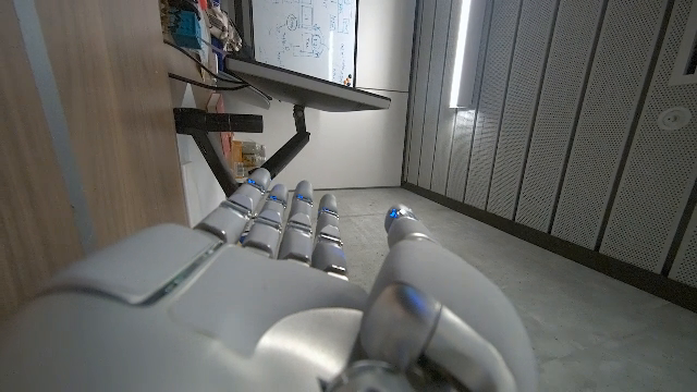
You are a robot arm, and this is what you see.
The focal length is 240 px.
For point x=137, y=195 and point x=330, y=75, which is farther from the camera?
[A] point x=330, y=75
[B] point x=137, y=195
A
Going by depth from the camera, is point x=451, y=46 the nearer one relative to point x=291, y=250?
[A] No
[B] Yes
A
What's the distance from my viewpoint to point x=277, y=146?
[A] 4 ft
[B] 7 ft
B
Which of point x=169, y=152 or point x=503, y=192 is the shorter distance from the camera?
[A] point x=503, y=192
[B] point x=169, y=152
B
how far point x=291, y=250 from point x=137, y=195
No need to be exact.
1 ft
